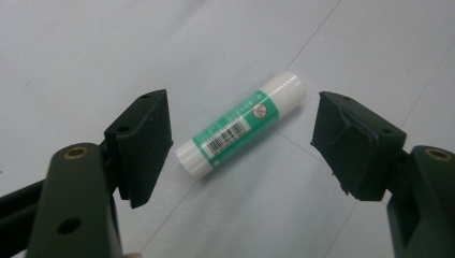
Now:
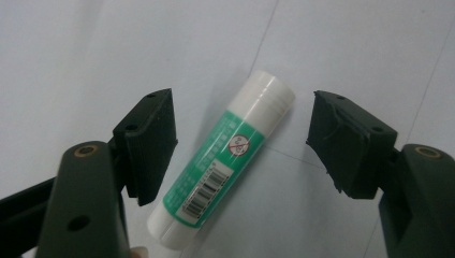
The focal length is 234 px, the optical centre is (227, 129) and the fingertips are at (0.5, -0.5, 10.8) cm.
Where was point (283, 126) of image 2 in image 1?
[292, 118]
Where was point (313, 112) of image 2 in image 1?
[318, 113]
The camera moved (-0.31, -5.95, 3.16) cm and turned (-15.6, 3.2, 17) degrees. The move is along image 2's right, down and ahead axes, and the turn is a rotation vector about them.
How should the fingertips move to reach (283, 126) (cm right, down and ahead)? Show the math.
In image 1: (292, 118)
Lens distortion: small
With the camera's turn undone = (292, 118) rotated by (15.6, -3.2, -17) degrees = (266, 35)
Disparity in y = 35 - 126 = -91 px
Pixels from centre = 35 - 129 = -94 px
Depth = (focal length * move down - pixels from centre * move ahead) / disparity = (234 * (-5.95) - (-94) * 3.16) / (-91) = (-1392.3 - (-297.04)) / (-91) = -1095.26 / (-91) = 12.0 cm
Right of the camera = (x - centre x) * depth / focal length = (283 - 227) * 12.0 / 234 = 2.9 cm
Down from the camera = (y - centre y) * depth / focal length = (126 - 129) * 12.0 / 234 = -0.2 cm
Offset = (right, down, depth) - fingertips = (2.9, -0.2, 12.0) - (0.5, -0.5, 10.8) = (2.4, 0.3, 1.2) cm
If I closed now, would that point be between the fingertips? maybe
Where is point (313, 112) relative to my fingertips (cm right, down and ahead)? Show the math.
In image 1: (318, 113)
Lens distortion: small
With the camera's turn undone = (318, 113) rotated by (15.6, -3.2, -17) degrees = (291, 22)
Disparity in y = 22 - 112 = -90 px
Pixels from centre = 22 - 129 = -107 px
Depth = (focal length * move down - pixels from centre * move ahead) / disparity = (234 * (-5.95) - (-107) * 3.16) / (-90) = (-1392.3 - (-338.12)) / (-90) = -1054.18 / (-90) = 11.7 cm
Right of the camera = (x - centre x) * depth / focal length = (313 - 227) * 11.7 / 234 = 4.3 cm
Down from the camera = (y - centre y) * depth / focal length = (112 - 129) * 11.7 / 234 = -0.8 cm
Offset = (right, down, depth) - fingertips = (4.3, -0.8, 11.7) - (0.5, -0.5, 10.8) = (3.8, -0.3, 0.9) cm
If I closed now, would that point be between the fingertips? maybe
